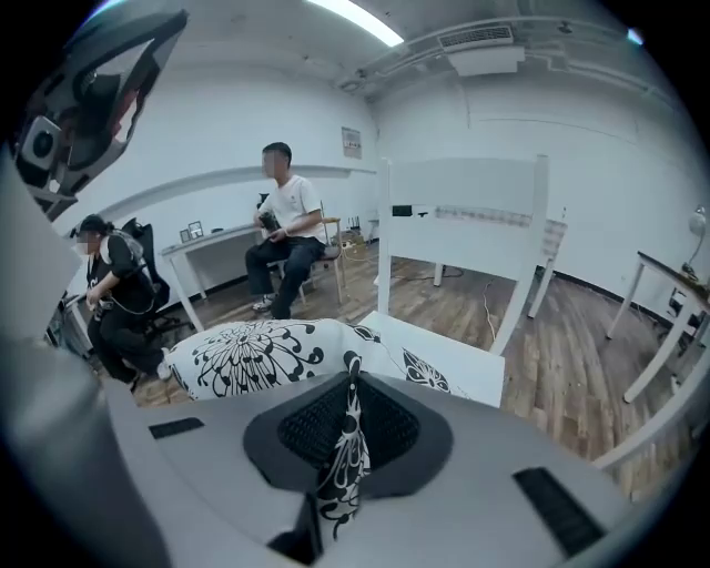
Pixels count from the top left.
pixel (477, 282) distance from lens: 1.58 m
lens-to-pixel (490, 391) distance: 0.25 m
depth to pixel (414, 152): 2.45 m
